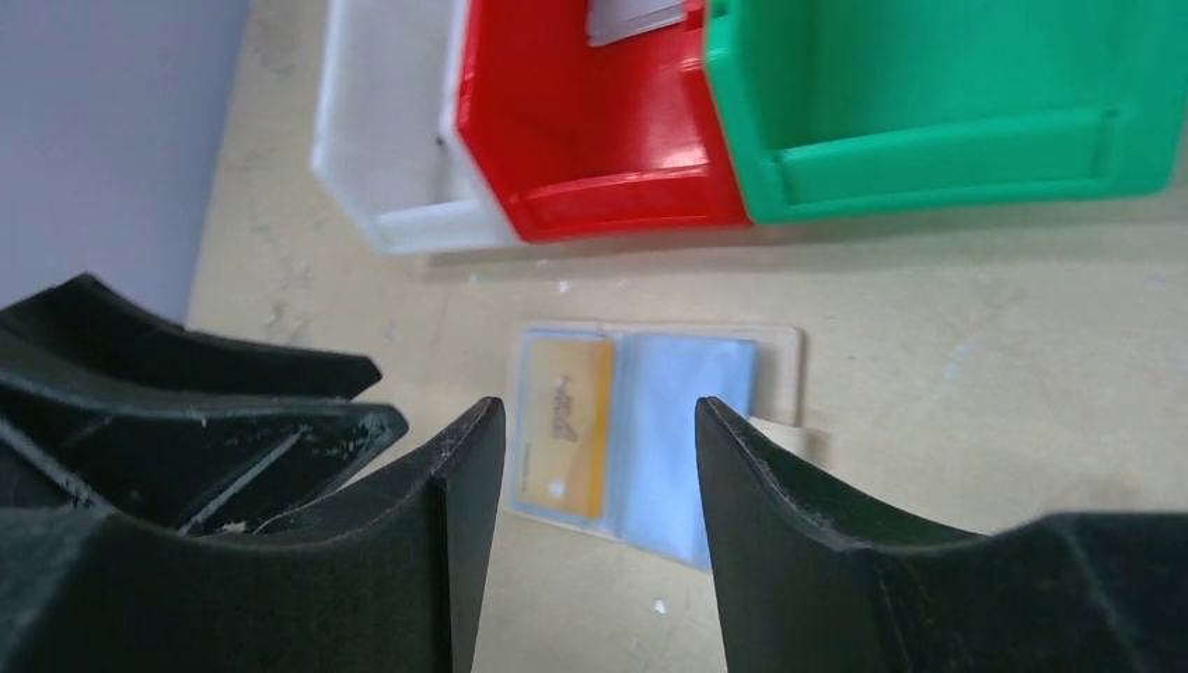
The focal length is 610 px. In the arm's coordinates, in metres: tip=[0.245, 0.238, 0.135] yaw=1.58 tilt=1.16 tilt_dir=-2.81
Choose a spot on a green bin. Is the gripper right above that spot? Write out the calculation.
Green bin: pixel (901, 104)
Going straight down, the gripper lands at: (778, 423)
Gap right in the picture ~ 0.056 m
Gap up in the picture ~ 0.120 m
Picture right, in the arm's axes = (cos(yaw), sin(yaw)) = (cos(1.58), sin(1.58)) = (-0.009, 1.000)
Picture up, in the arm's axes = (-sin(yaw), cos(yaw)) = (-1.000, -0.009)
Move = gap right * picture right + gap up * picture up = 0.056 * (-0.009, 1.000) + 0.120 * (-1.000, -0.009) = (-0.121, 0.055) m
Target = tip + move = (0.245, 0.238) + (-0.121, 0.055) = (0.124, 0.293) m
Distance to move = sqrt((-0.121)**2 + 0.055**2) = 0.133 m
Lined up (within 0.02 m)? 0.133 >= 0.02, so no
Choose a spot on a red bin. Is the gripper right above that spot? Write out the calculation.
Red bin: pixel (587, 119)
Going straight down, the gripper lands at: (778, 423)
Gap right in the picture ~ -0.090 m
Gap up in the picture ~ 0.158 m
Picture right, in the arm's axes = (cos(yaw), sin(yaw)) = (cos(1.58), sin(1.58)) = (-0.009, 1.000)
Picture up, in the arm's axes = (-sin(yaw), cos(yaw)) = (-1.000, -0.009)
Move = gap right * picture right + gap up * picture up = -0.090 * (-0.009, 1.000) + 0.158 * (-1.000, -0.009) = (-0.157, -0.091) m
Target = tip + move = (0.245, 0.238) + (-0.157, -0.091) = (0.088, 0.147) m
Distance to move = sqrt((-0.157)**2 + (-0.091)**2) = 0.181 m
Lined up (within 0.02 m)? 0.181 >= 0.02, so no
